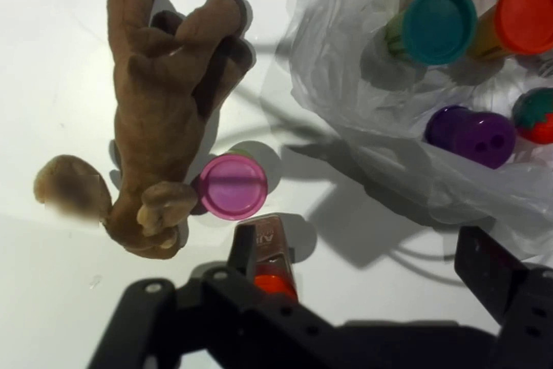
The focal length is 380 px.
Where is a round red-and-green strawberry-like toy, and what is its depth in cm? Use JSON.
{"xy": [546, 115], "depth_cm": 30.2}
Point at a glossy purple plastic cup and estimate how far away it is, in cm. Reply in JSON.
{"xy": [472, 135], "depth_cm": 27.6}
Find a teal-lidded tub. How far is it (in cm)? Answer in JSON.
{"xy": [439, 29], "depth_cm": 25.7}
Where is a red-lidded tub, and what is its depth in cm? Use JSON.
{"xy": [533, 24], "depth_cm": 26.0}
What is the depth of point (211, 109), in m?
0.293
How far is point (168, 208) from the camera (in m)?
0.245
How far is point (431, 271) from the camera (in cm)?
37.2
